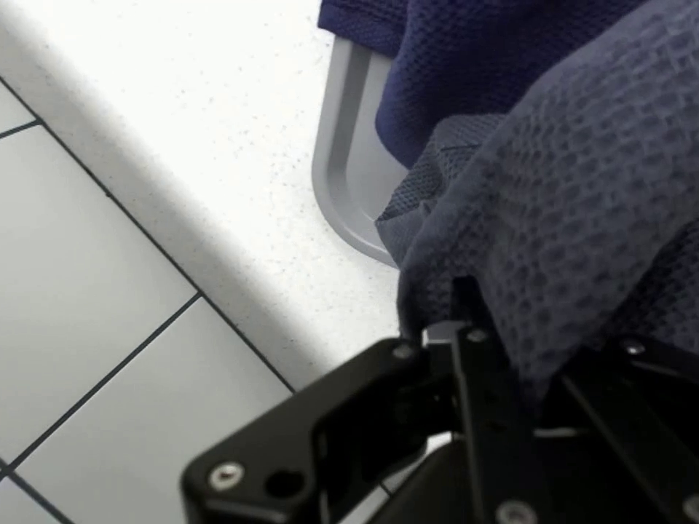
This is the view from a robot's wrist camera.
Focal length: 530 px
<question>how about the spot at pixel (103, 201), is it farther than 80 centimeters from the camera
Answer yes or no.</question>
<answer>No.</answer>
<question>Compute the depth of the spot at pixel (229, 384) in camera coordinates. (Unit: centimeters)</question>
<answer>Roughly 49.4 centimeters.</answer>
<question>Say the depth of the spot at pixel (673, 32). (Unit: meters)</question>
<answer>Roughly 0.104 meters.</answer>
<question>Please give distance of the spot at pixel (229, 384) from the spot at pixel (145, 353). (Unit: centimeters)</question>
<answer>Roughly 8.0 centimeters.</answer>
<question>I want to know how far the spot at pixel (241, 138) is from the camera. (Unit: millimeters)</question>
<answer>Roughly 402 millimeters.</answer>
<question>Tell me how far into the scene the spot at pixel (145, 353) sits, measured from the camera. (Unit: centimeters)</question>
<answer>Roughly 45.7 centimeters.</answer>
